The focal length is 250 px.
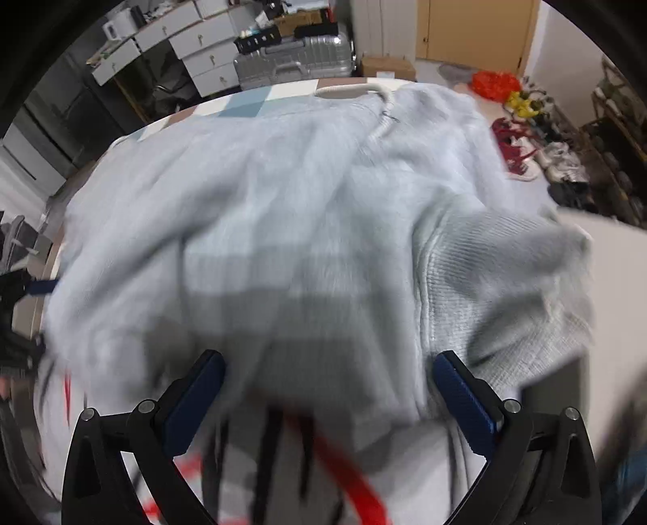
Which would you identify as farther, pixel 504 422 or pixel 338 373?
pixel 338 373

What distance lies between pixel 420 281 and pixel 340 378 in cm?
5.0

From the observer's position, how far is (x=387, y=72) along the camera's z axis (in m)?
0.770

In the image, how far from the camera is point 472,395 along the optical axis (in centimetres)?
6.6

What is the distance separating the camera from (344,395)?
0.297 feet

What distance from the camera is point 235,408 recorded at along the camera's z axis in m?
0.096

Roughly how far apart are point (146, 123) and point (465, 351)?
2125mm

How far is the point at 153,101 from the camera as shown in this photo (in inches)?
39.30

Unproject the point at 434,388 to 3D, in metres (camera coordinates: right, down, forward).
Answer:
(0.043, 0.046, 0.090)

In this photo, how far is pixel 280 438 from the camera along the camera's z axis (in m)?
0.091

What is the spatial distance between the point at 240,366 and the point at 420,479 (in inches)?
3.81

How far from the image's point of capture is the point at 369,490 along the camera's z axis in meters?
0.079

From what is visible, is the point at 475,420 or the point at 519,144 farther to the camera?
the point at 519,144

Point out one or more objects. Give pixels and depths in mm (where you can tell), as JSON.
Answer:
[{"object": "white drawstring", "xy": [363, 90], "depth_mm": 204}, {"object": "loose ribbed cuff", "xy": [506, 282]}]

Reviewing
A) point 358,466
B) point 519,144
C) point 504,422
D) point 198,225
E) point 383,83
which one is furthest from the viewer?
point 519,144

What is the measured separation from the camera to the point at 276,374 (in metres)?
0.095

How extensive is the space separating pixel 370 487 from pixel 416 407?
0.043 m

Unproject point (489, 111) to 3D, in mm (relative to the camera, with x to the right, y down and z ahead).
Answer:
(758, -797, 794)
